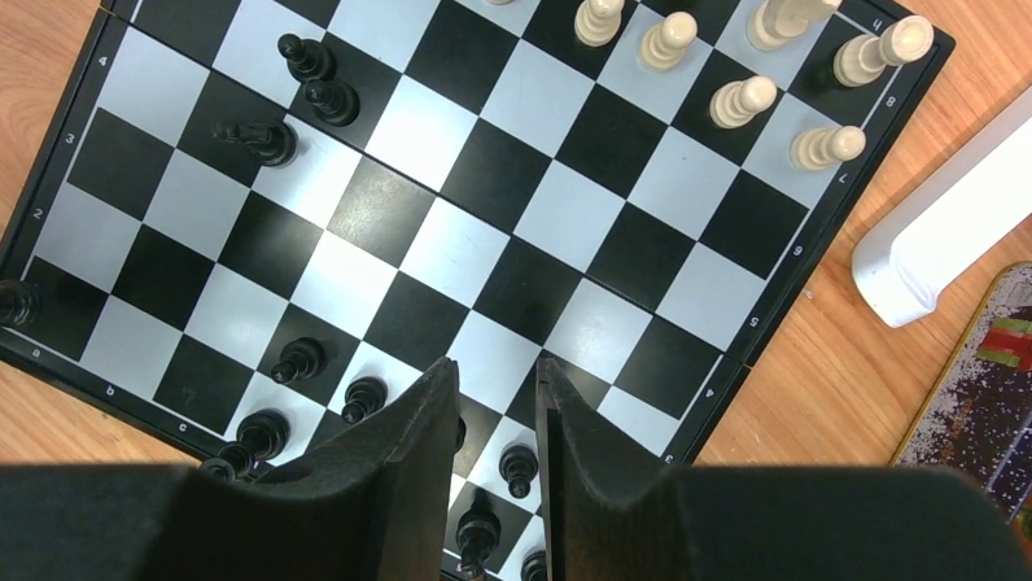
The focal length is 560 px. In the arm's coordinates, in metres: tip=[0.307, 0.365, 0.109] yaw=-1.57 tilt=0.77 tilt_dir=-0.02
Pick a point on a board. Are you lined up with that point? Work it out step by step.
Board: at (533, 217)
Spot straight below the gripper: (500, 332)
Offset right in the picture ≈ 0.013 m
Offset up in the picture ≈ 0.044 m
Picture right, in the arm's axes = (cos(yaw), sin(yaw)) = (cos(-1.57), sin(-1.57)) = (0.001, -1.000)
Picture up, in the arm's axes = (-sin(yaw), cos(yaw)) = (1.000, 0.001)
Move = offset right * picture right + offset up * picture up = 0.013 * (0.001, -1.000) + 0.044 * (1.000, 0.001) = (0.044, -0.013) m
New position = tip + move = (0.307, 0.365) + (0.044, -0.013) = (0.351, 0.352) m
Length of the move = sqrt(0.044^2 + (-0.013)^2) = 0.046 m
Lined up (within 0.02 m)? 0.046 >= 0.02, so no
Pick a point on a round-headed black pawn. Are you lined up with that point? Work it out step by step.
Round-headed black pawn: at (517, 464)
Spot straight below the gripper: (500, 332)
Offset right in the picture ≈ 0.007 m
Offset up in the picture ≈ -0.052 m
Picture right, in the arm's axes = (cos(yaw), sin(yaw)) = (cos(-1.57), sin(-1.57)) = (0.001, -1.000)
Picture up, in the arm's axes = (-sin(yaw), cos(yaw)) = (1.000, 0.001)
Move = offset right * picture right + offset up * picture up = 0.007 * (0.001, -1.000) + (-0.052) * (1.000, 0.001) = (-0.052, -0.007) m
New position = tip + move = (0.307, 0.365) + (-0.052, -0.007) = (0.255, 0.358) m
Length of the move = sqrt((-0.052)^2 + (-0.007)^2) = 0.052 m
Lined up (within 0.02 m)? 0.052 >= 0.02, so no
